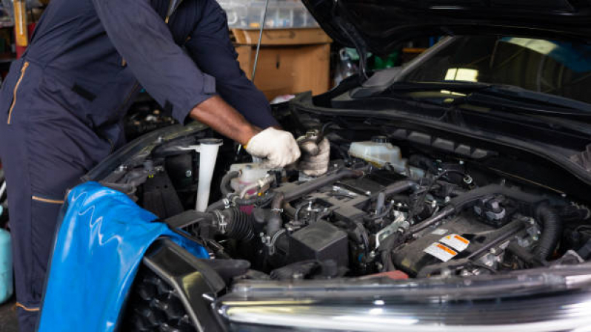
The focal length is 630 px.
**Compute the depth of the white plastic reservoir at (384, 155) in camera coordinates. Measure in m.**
Somewhere near 2.171 m.

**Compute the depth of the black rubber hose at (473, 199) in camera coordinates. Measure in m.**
Somewhere near 1.822 m.

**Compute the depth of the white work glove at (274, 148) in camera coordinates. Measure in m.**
Somewhere near 1.885 m.

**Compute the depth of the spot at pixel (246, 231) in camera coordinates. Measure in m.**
Somewhere near 1.798 m.

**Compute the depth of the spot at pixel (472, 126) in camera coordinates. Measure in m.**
Somewhere near 1.908 m.

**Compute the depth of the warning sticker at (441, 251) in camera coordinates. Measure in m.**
Somewhere near 1.623 m.

